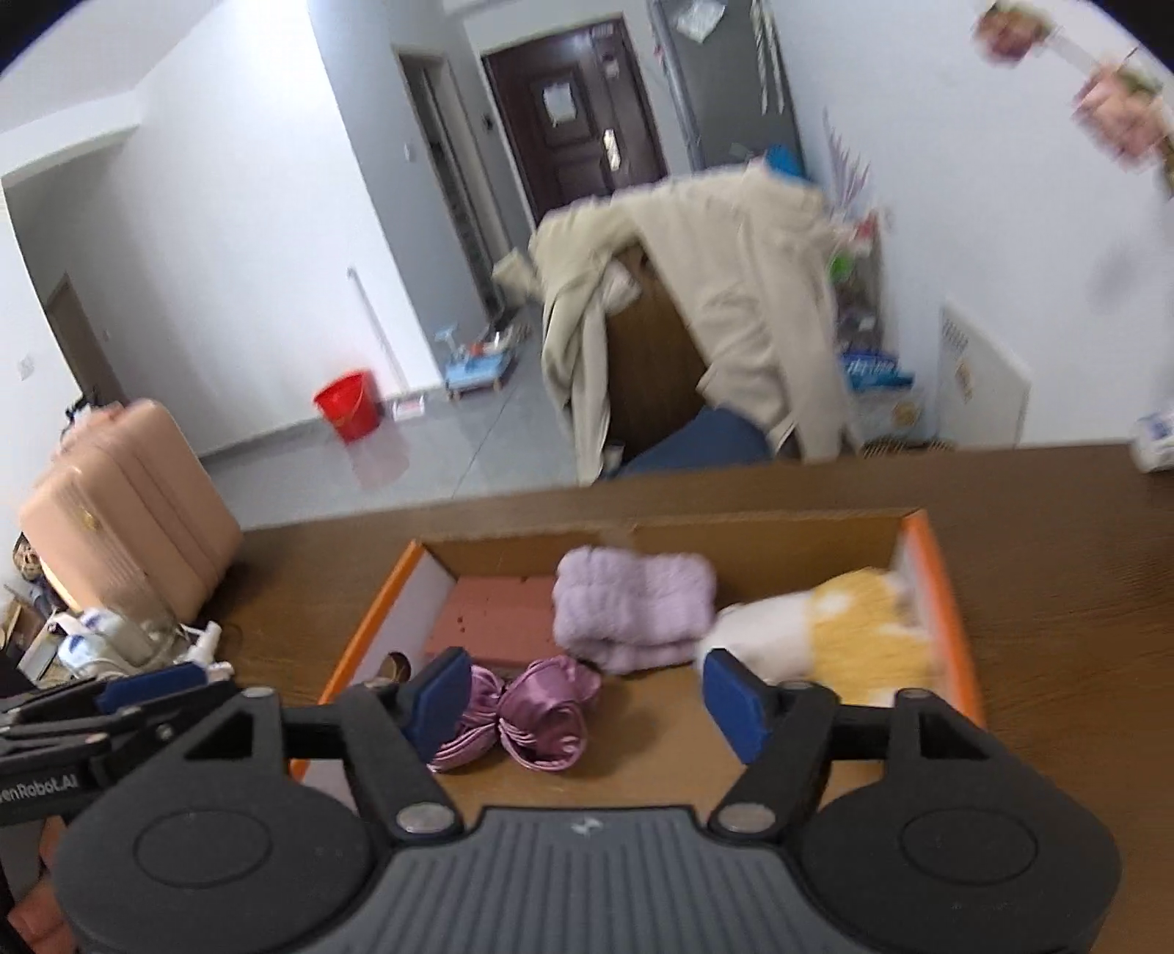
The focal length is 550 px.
Out of the pink suitcase and the lilac towel located at column 625, row 610, closest to the camera is the lilac towel.
Width-wise, the lilac towel located at column 625, row 610 comes in at 8.8 centimeters.
The distance separating the pink suitcase located at column 128, row 525 and the shiny purple satin cloth located at column 536, row 713 is roughly 45.9 centimeters.
